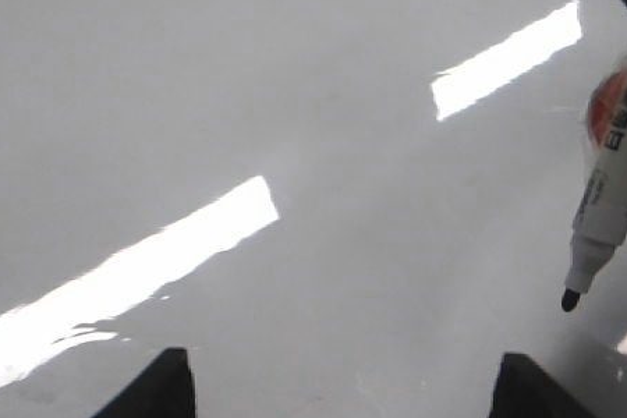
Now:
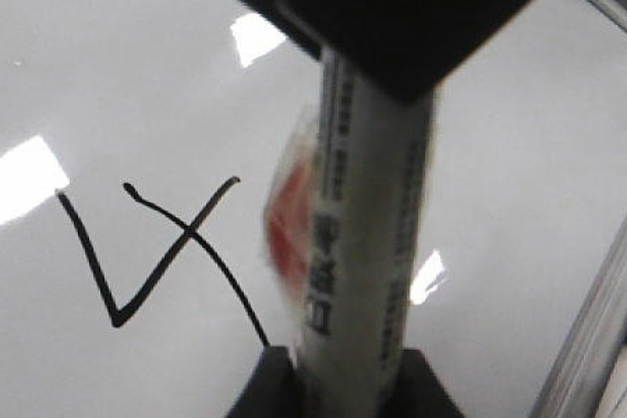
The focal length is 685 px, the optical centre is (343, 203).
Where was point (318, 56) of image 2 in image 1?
moved
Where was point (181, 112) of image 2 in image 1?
[435, 135]
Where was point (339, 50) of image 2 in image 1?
moved
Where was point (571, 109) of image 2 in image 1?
out of view
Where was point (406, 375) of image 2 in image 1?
on the gripper
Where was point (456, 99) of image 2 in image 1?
out of view
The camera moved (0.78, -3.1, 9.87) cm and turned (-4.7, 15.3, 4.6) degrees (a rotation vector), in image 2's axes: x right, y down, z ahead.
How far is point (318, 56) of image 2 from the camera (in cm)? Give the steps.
Same point in image 1: it moved, so can't triangulate
Estimated depth ≈ 9.8 cm
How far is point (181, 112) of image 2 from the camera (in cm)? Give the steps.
Same point in image 1: (435, 135)
Lens distortion: small
Corrected for the turn = (435, 135) rotated by (4.7, -15.3, -4.6) degrees = (243, 77)
Parallax in x = 243 − 181 = 62 px
Pixels from centre = 243 − 343 = -100 px
Depth = (focal length × move right − pixels from centre × move ahead) ÷ parallax = (685 × 0.78 − (-100) × 9.87) ÷ 62 = (534.3 − (-987)) ÷ 62 = 1521.3 ÷ 62 = 24.5 cm
